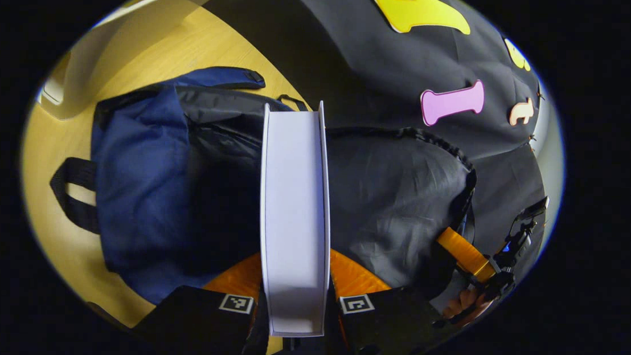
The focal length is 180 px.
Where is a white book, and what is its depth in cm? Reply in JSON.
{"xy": [293, 213], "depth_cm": 10.2}
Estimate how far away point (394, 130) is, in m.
0.160
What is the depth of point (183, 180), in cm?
15.0
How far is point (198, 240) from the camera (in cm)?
14.0
